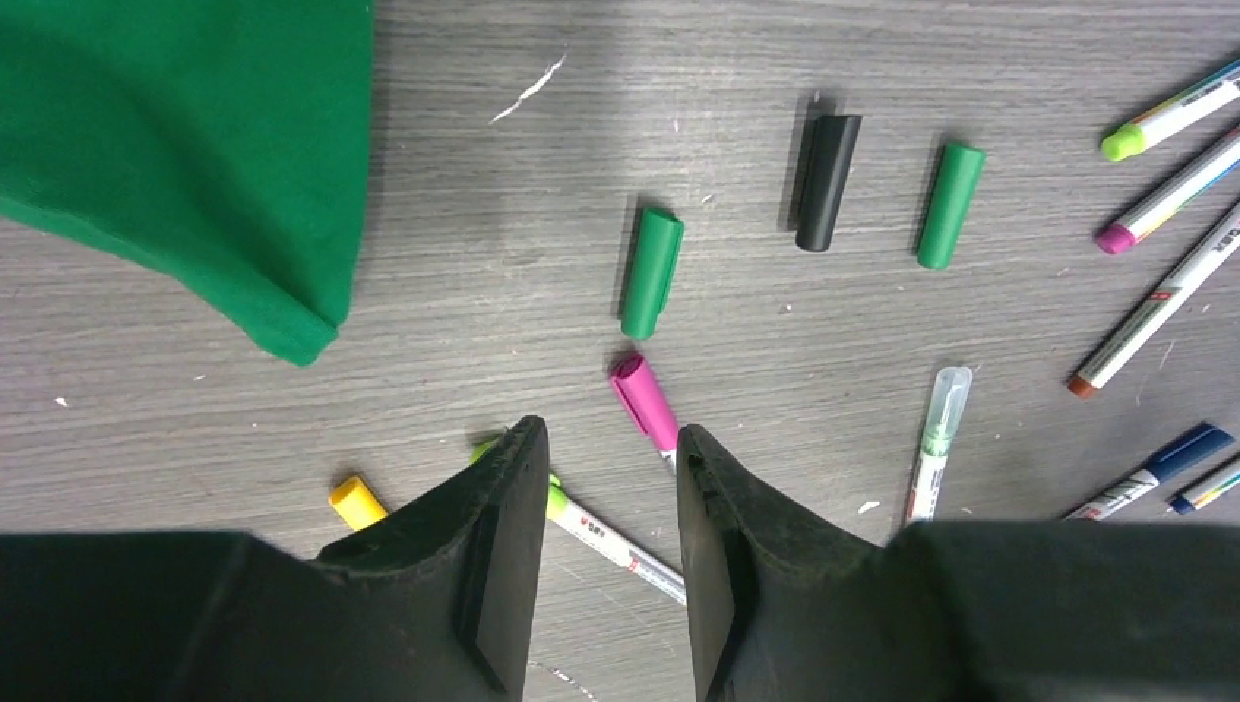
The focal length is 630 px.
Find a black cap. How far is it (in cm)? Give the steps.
Pixel: (826, 182)
Edge pixels: (807, 251), (839, 115)
Size in the image = √((839 - 807)² + (251 - 115)²) = 140 px
True size ≈ 4.0 cm
Distance = focal length · true size / size in the image = 630 · 4.0 / 140 = 18.0 cm
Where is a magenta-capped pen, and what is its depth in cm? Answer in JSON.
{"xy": [645, 399], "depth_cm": 21.6}
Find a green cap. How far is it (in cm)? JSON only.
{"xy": [651, 274], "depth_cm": 19.0}
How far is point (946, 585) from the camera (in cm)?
3.2
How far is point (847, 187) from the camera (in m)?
0.20
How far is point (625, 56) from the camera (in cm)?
16.4
